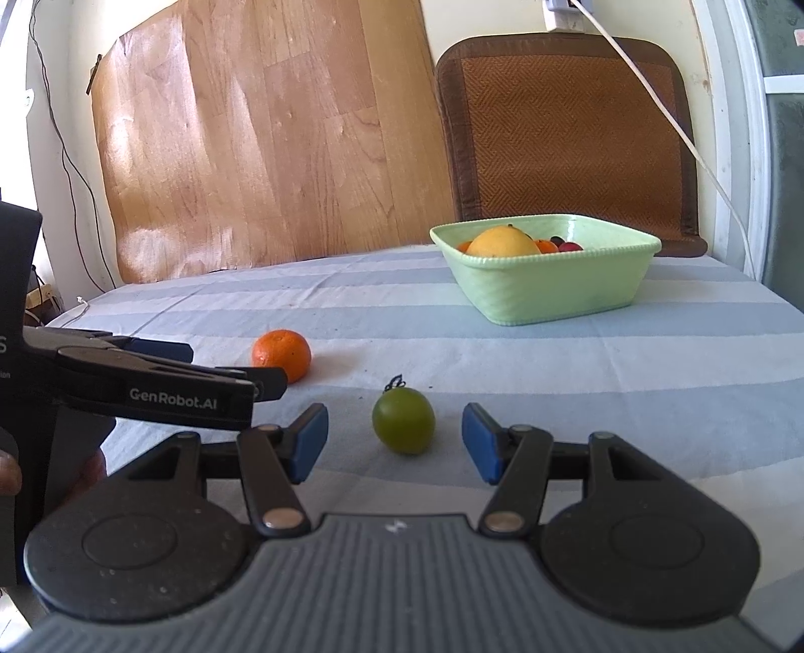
(1) If a sheet were pulled sideways across the picture so it covered the small green tomato at column 403, row 421 before the mandarin at column 282, row 354, which side would it come from, left or right?
Solution: right
(2) To push the pale green bowl at column 545, row 294 off the farther of the photo's left and right edges, which side of it do I poke, left or right?
Solution: right
(3) Suppose the picture is spun 180°: on which side of the small green tomato at column 403, row 421 does the mandarin at column 282, row 354 land, left or right?
Solution: right
(4) With y measured downward from the top of the image, whose center has the higher y number, the small green tomato at column 403, row 421 or the large yellow-orange fruit at column 504, row 242?
Solution: the small green tomato
